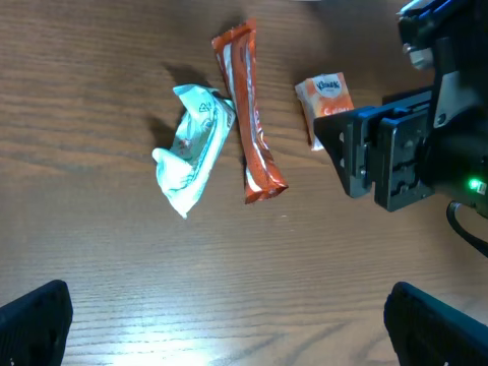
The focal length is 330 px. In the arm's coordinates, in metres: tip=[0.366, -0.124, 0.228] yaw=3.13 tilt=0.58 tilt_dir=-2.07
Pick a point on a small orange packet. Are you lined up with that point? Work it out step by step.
Small orange packet: at (234, 45)
Where the gripper would land: (153, 229)
Error right in the image ≈ 0.069 m
Error up in the image ≈ 0.178 m
Image right, in the arm's axes = (cos(yaw), sin(yaw)) = (cos(3.13), sin(3.13)) = (-1.000, 0.012)
Image up, in the arm's axes = (-sin(yaw), cos(yaw)) = (-0.012, -1.000)
Move = error right × image right + error up × image up = 0.069 × (-1.000, 0.012) + 0.178 × (-0.012, -1.000) = (-0.071, -0.177) m
Goal = tip + move = (0.366, -0.124) + (-0.071, -0.177) = (0.295, -0.301) m
Distance to move = √((-0.071)² + (-0.177)²) = 0.191 m
Lined up (within 0.02 m)? 0.191 ≥ 0.02, so no
